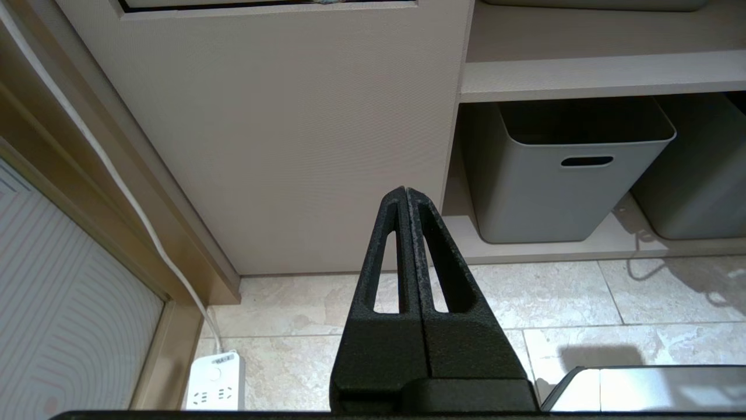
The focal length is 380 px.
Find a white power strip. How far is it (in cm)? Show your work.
Position in the image: (216, 374)
Opposite edges: (189, 380), (243, 381)
Size in pixels = √((243 - 189)² + (381 - 380)²) = 54 px
Physical size ≈ 9.8 cm
Distance = focal length × physical size / size in pixels = 380 × 9.8 / 54 = 69.0 cm
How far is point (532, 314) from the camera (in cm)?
76.8
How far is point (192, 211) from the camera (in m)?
0.62
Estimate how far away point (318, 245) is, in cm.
73.2
